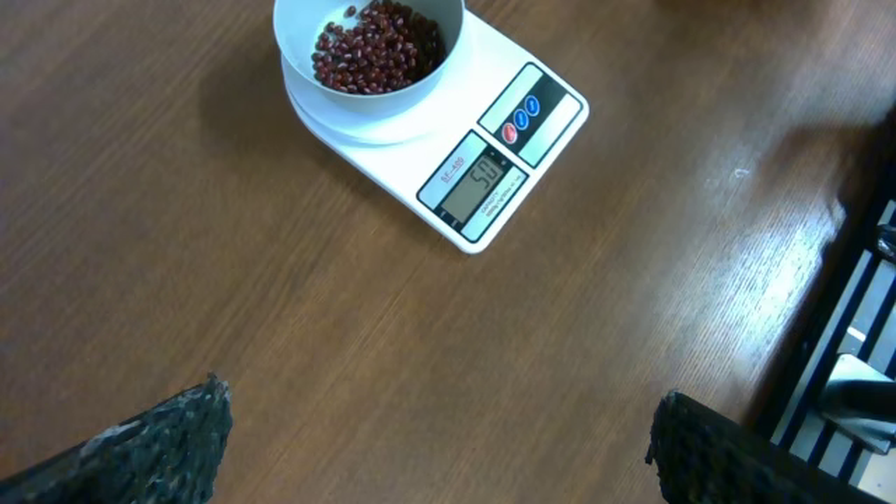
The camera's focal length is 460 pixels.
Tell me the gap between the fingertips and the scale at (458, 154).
Around 0.260 meters.

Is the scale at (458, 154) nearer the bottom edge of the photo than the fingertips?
No.

